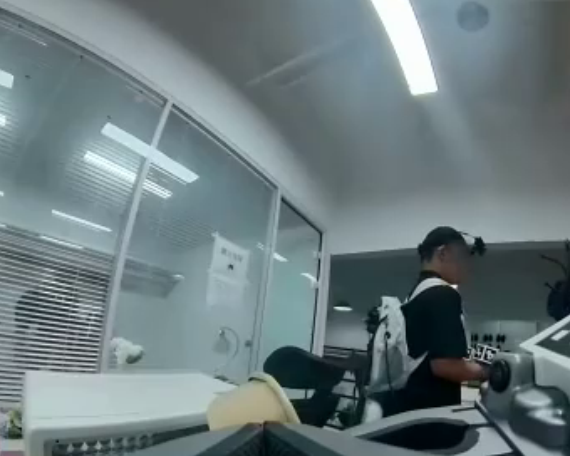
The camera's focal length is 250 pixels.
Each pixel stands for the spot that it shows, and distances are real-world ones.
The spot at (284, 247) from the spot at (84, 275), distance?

149.8 centimeters or so.

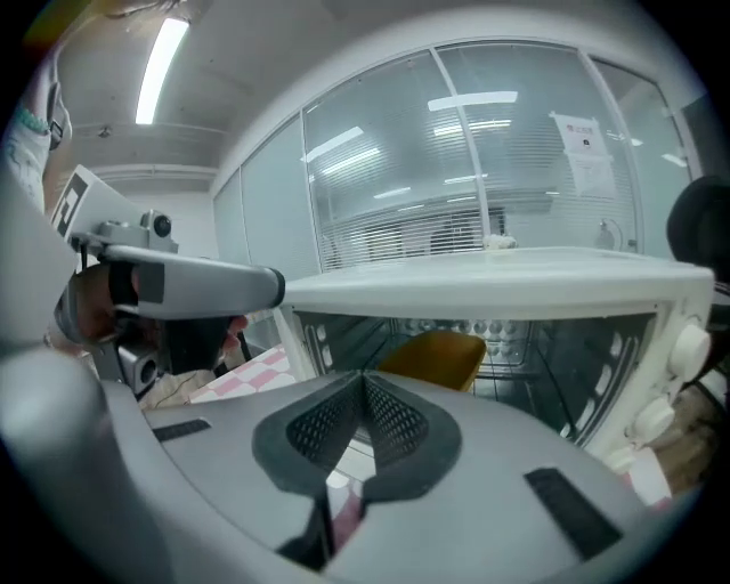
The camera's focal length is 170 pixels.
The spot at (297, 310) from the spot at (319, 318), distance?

3.8 centimeters or so.

